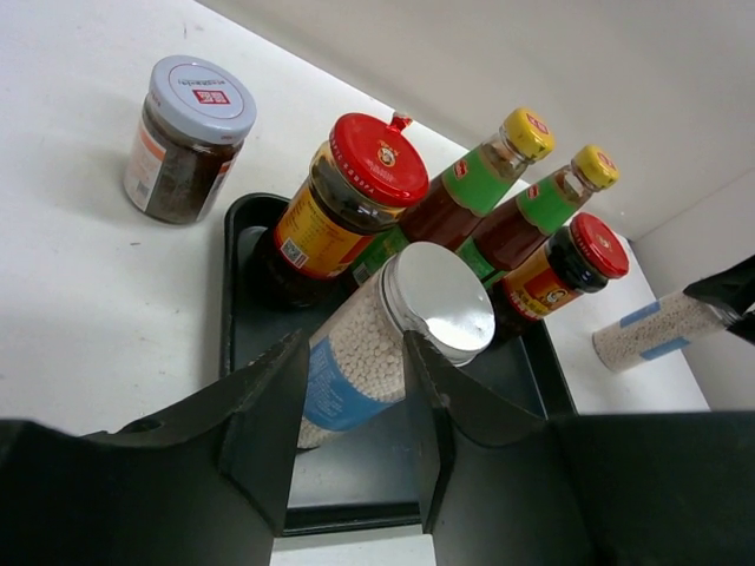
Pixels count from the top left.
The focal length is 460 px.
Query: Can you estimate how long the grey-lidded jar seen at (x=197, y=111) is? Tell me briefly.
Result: The estimate for the length of the grey-lidded jar seen at (x=197, y=111) is 10.6 centimeters.
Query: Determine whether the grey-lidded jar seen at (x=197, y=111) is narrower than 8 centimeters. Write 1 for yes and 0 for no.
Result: 1
